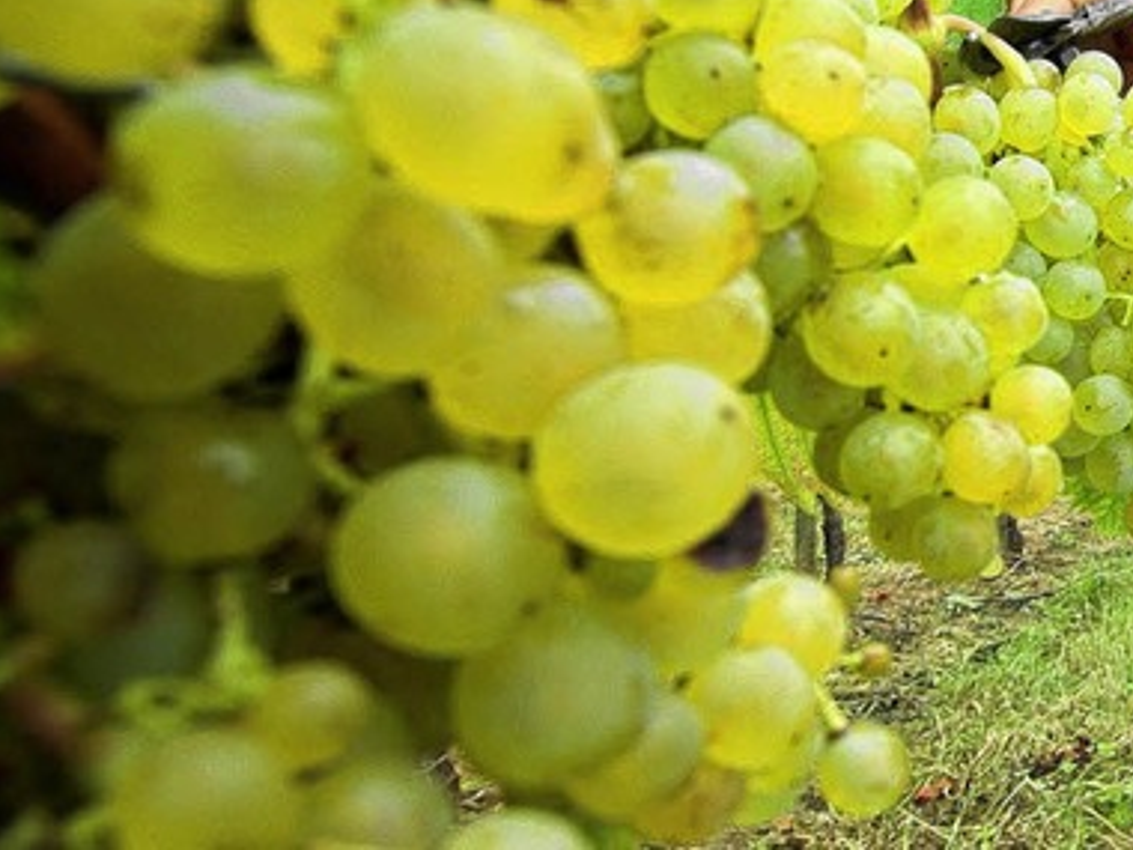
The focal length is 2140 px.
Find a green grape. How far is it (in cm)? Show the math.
Pixel: (484, 114)
Endpoints: (359, 49), (609, 180)
Size in the image = √((609 - 359)² + (180 - 49)²) = 282 px
Actual size ≈ 1.6 cm
Distance from the camera = focal length × actual size / size in the image = 2140 × 1.6 / 282 = 12.1 cm
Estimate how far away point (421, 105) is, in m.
0.120
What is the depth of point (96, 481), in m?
0.123
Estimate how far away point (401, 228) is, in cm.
12.3
